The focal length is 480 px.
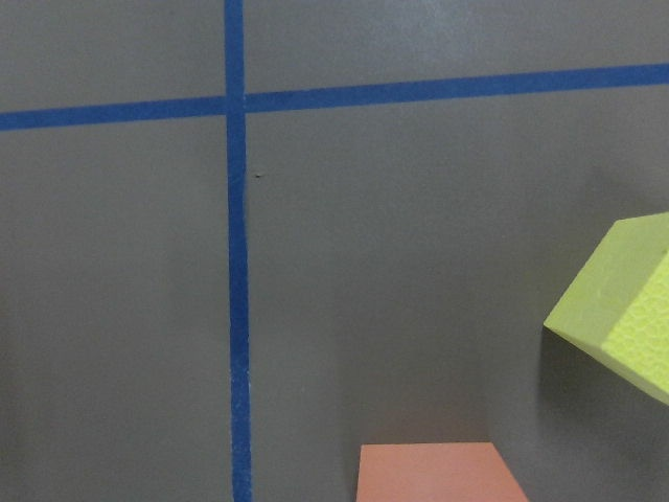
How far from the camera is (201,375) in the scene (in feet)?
0.81

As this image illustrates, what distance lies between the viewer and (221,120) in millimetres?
248

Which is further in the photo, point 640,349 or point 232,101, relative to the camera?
point 232,101

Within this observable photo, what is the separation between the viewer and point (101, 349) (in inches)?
9.88

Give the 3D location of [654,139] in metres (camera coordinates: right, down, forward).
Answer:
(0.151, -0.052, 0.227)

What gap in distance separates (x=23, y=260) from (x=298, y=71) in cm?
17.7

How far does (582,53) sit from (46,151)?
27.8 centimetres

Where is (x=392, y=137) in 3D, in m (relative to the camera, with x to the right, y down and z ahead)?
(0.029, -0.055, 0.239)

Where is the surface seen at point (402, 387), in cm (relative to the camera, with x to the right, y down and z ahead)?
(3.3, 6.8, 23.6)

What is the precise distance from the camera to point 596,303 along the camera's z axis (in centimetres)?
19.1

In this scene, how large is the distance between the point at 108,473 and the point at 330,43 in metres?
0.25

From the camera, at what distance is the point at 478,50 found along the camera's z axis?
0.24 meters

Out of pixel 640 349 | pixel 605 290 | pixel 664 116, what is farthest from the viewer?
pixel 664 116

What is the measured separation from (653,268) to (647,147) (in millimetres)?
90

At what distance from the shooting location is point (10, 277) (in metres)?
0.26

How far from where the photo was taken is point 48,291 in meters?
0.26

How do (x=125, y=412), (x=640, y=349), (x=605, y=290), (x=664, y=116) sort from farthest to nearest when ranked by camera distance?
(x=125, y=412) > (x=664, y=116) > (x=605, y=290) > (x=640, y=349)

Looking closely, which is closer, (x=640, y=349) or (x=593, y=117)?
(x=640, y=349)

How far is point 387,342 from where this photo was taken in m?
0.24

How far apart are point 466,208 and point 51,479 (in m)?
0.26

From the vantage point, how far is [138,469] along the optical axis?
0.25 m

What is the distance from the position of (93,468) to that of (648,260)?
27.3cm

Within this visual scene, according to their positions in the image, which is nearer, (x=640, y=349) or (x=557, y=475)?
(x=640, y=349)
